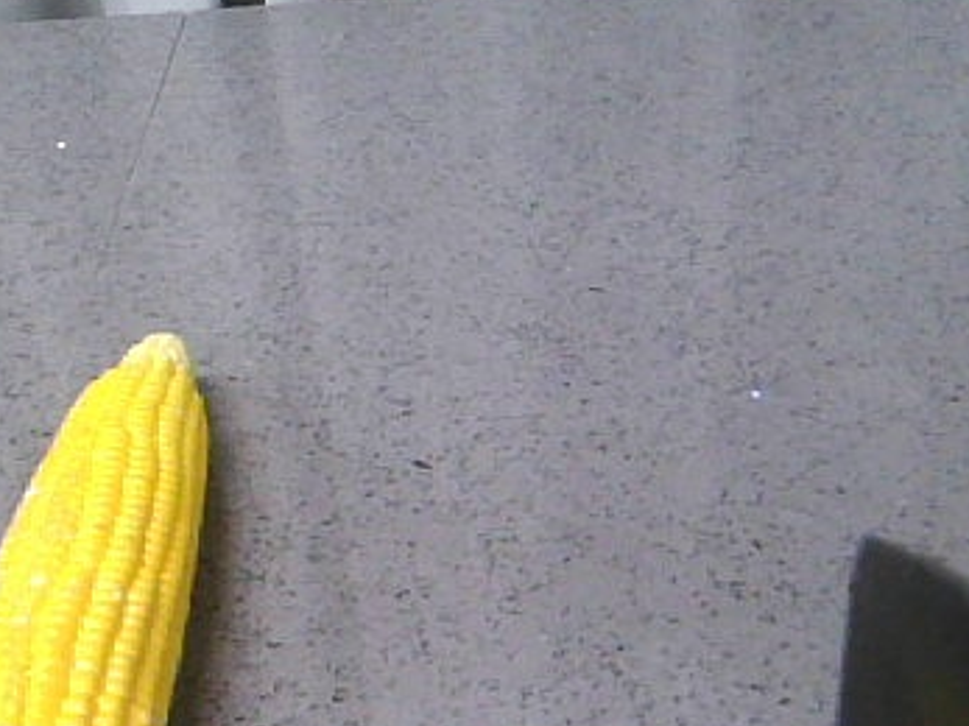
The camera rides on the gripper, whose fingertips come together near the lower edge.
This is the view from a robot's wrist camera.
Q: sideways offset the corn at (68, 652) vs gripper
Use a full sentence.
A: Lining my fingers up with the corn at (68, 652) takes a sideways move of 73 mm to the left.
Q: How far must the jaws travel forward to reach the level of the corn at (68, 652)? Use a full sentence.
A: Counting only the direction the gripper points, the corn at (68, 652) is ahead of the jaw tips by 164 mm.
